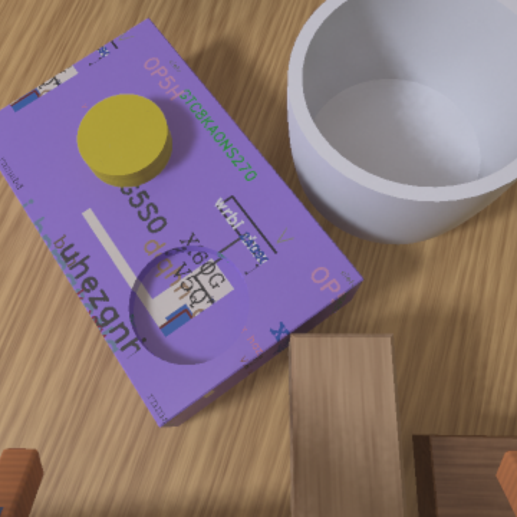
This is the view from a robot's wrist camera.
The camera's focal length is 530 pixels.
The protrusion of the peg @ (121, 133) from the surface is 10 mm.
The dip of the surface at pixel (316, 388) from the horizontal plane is 0 degrees.
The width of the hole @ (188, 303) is 41 mm.
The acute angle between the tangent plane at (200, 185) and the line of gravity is 90 degrees.
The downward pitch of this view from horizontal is 73 degrees.
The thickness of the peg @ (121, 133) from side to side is 32 mm.
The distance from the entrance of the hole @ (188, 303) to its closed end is 6 mm.
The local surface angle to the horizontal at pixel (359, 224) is 84 degrees.
